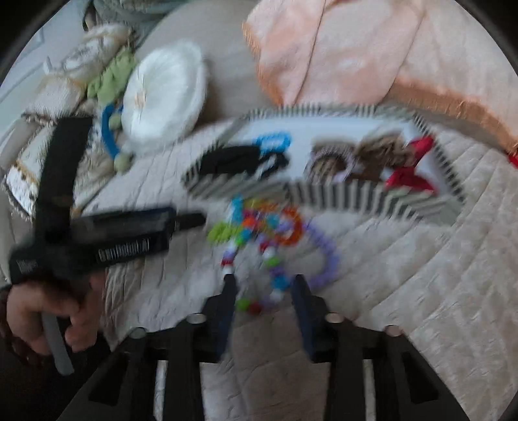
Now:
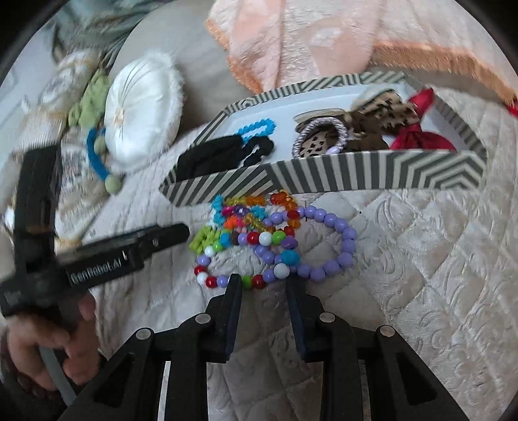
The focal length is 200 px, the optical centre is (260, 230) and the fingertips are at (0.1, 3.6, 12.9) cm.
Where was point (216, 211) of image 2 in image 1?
[235, 211]
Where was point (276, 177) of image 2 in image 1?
[290, 192]
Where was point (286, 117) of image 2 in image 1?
[302, 135]
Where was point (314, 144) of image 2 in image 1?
[324, 164]
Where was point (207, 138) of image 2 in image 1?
[228, 139]
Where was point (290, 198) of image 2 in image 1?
[299, 212]
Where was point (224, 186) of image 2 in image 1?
[243, 190]
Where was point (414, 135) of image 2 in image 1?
[408, 175]
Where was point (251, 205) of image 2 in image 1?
[266, 211]
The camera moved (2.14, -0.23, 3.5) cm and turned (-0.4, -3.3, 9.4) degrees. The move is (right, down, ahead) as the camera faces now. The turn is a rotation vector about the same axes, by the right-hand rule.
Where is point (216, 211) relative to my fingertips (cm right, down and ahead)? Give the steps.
Same point in image 1: (235, 211)
Lens distortion: small
Without the rotation = (235, 211) rotated by (0.4, 3.3, -9.4) degrees = (244, 213)
Shift in x = 244 - 216 = 28 px
Pixels from centre = 244 - 260 = -16 px
Depth = (focal length * move right - pixels from centre * move ahead) / shift = (200 * 2.14 - (-16) * 3.5) / 28 = (428 - (-56)) / 28 = 484 / 28 = 17.3 cm
Right of the camera = (x - centre x) * depth / focal length = (216 - 260) * 17.3 / 200 = -3.8 cm
Down from the camera = (y - centre y) * depth / focal length = (211 - 230) * 17.3 / 200 = -1.6 cm
Offset = (right, down, depth) - fingertips = (-3.8, -1.6, 17.3) - (0.1, 3.6, 12.9) = (-3.9, -5.2, 4.4) cm
If I closed now, would that point be between the fingertips? no
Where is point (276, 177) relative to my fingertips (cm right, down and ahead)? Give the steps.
Same point in image 1: (290, 192)
Lens distortion: small
Without the rotation = (290, 192) rotated by (0.4, 3.3, -9.4) degrees = (295, 185)
Shift in x = 295 - 276 = 19 px
Pixels from centre = 295 - 260 = 35 px
Depth = (focal length * move right - pixels from centre * move ahead) / shift = (200 * 2.14 - 35 * 3.5) / 19 = (428 - 122.5) / 19 = 305.5 / 19 = 16.1 cm
Right of the camera = (x - centre x) * depth / focal length = (276 - 260) * 16.1 / 200 = 1.3 cm
Down from the camera = (y - centre y) * depth / focal length = (177 - 230) * 16.1 / 200 = -4.3 cm
Offset = (right, down, depth) - fingertips = (1.3, -4.3, 16.1) - (0.1, 3.6, 12.9) = (1.2, -7.9, 3.2) cm
If I closed now, would that point be between the fingertips? no
